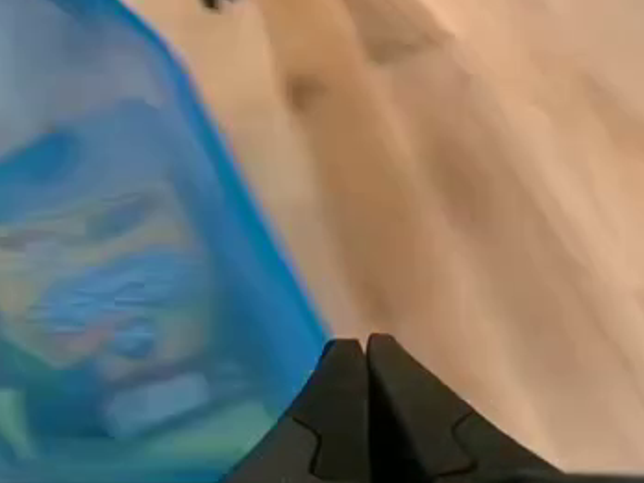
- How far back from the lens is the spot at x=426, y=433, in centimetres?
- It's roughly 6.9 cm from the lens.
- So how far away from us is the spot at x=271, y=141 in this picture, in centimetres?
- 27.8 cm or so.
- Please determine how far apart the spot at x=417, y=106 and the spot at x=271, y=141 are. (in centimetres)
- I'd say 6.8 cm.
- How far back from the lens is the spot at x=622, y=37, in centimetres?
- Maybe 26.8 cm.
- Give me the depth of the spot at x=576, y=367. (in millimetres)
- 196 mm from the camera.
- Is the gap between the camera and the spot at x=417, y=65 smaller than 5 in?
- no
